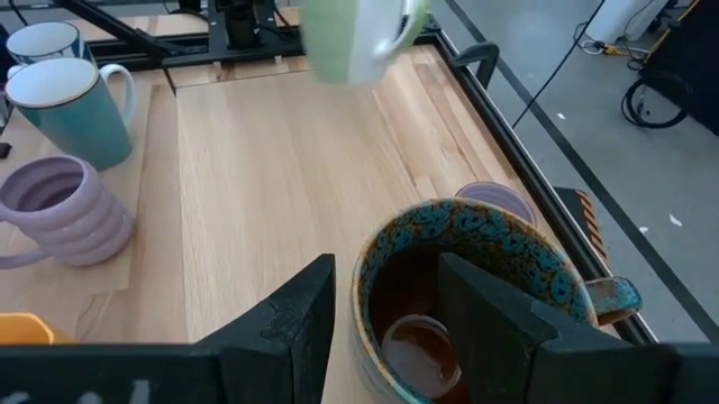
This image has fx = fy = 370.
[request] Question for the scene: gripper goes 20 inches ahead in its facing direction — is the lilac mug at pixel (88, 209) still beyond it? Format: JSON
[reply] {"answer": false}
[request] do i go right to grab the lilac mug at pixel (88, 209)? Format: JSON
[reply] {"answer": false}
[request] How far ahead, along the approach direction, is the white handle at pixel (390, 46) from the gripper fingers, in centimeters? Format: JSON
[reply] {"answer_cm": 22.8}
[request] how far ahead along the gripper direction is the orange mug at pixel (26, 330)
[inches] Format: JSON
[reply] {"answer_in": 5.7}
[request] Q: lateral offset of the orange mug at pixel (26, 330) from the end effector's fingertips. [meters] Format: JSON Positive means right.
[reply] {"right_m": -0.279}
